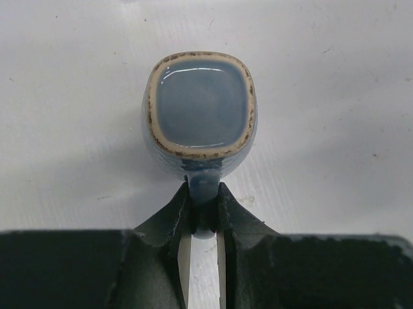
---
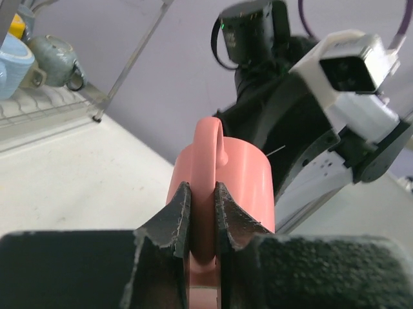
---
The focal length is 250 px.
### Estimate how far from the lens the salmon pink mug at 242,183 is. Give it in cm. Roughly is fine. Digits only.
16

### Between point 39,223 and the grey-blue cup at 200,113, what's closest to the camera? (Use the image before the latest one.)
grey-blue cup at 200,113

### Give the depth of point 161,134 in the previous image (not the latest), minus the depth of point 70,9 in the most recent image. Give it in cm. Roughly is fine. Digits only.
-57

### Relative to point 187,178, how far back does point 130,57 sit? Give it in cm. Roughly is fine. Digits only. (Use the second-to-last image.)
9

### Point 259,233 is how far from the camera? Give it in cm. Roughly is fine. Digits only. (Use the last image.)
8

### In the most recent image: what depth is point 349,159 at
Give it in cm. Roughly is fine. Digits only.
44

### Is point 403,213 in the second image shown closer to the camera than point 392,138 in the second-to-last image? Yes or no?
No

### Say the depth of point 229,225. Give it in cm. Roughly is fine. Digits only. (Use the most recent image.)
8

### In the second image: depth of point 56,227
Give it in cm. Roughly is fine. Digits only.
36

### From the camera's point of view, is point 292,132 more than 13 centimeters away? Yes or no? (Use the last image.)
Yes

